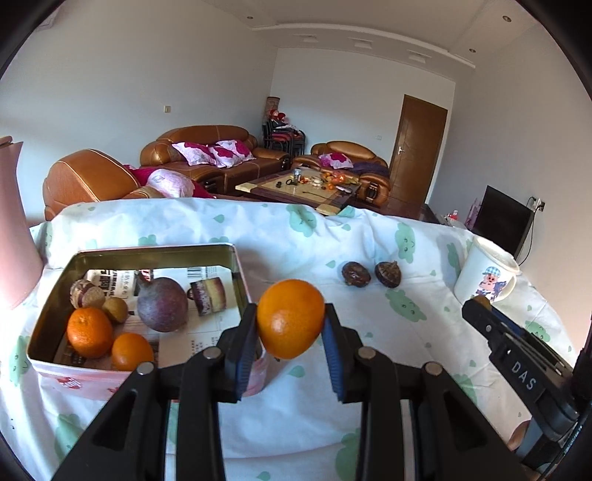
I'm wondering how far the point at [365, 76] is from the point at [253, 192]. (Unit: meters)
~3.676 meters
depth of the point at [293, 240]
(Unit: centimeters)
~29.0 centimeters
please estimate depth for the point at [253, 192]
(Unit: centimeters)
~157.8 centimeters
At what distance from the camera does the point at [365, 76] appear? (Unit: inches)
~122.7 inches
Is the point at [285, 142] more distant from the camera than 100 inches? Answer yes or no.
Yes
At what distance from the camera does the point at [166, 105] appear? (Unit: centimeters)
~198.9 centimeters
